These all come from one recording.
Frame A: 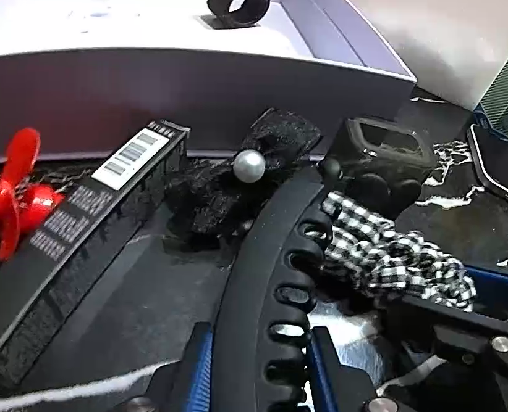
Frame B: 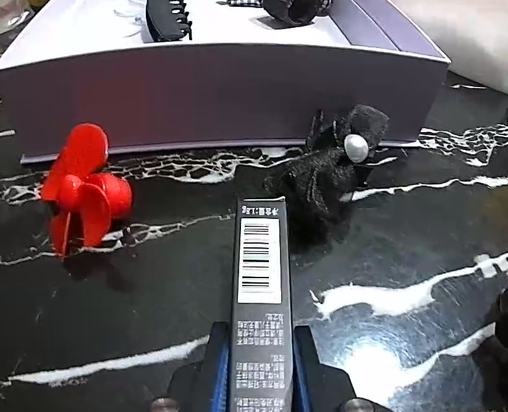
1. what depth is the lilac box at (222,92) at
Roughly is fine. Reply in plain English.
From the viewpoint of this photo, the lilac box at (222,92) is 17 cm away.
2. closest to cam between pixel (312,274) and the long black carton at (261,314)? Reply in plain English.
Pixel (312,274) and the long black carton at (261,314) differ in depth, and the closer of them is the long black carton at (261,314).
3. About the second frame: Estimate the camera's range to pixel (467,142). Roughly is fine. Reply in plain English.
The camera sees pixel (467,142) at a depth of 22 cm.
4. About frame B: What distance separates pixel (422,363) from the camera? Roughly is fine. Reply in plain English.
Seen from the camera, pixel (422,363) lies at a depth of 13 cm.
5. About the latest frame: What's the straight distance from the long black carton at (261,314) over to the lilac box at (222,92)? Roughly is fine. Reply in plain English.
Going straight from the long black carton at (261,314) to the lilac box at (222,92) covers 11 cm.
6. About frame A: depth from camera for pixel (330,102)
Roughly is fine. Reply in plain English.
Seen from the camera, pixel (330,102) lies at a depth of 17 cm.
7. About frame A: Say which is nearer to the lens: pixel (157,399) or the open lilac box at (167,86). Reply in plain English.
Checking pixel (157,399) against the open lilac box at (167,86), the one with less depth is pixel (157,399).
